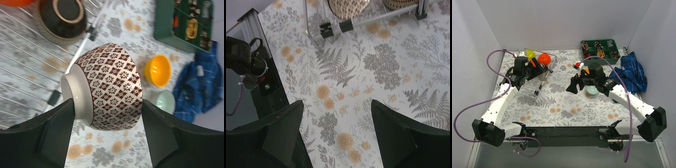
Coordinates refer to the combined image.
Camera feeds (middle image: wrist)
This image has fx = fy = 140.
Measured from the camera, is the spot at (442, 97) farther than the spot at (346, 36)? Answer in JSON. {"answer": false}
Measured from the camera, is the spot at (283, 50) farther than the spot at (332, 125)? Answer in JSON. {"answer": true}
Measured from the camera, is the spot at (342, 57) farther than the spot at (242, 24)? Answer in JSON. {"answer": false}
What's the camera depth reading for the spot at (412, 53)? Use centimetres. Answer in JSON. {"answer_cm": 34.6}
